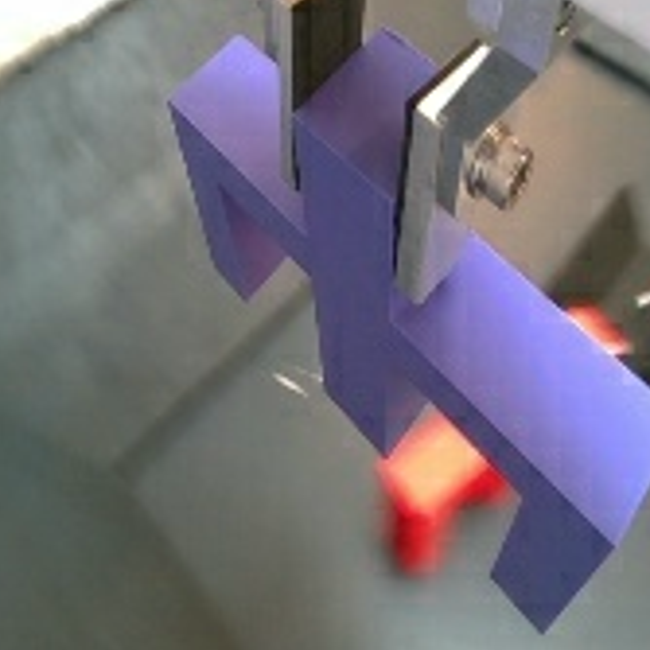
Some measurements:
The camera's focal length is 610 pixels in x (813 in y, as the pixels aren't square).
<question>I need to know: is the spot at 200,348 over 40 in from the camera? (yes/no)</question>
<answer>No.</answer>
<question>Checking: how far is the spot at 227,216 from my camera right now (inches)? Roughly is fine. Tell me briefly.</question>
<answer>Close to 9 in.</answer>
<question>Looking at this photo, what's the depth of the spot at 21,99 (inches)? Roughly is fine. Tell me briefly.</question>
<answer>16 in.</answer>
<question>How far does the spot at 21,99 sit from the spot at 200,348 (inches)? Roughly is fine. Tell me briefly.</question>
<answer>7 in</answer>
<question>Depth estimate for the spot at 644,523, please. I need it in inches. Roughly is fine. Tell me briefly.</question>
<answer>It's 15 in away.</answer>
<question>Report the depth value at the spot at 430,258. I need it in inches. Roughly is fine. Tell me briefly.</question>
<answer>The camera is 5 in from the spot at 430,258.</answer>
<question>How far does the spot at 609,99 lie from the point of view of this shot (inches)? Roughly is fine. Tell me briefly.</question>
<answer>Around 23 in.</answer>
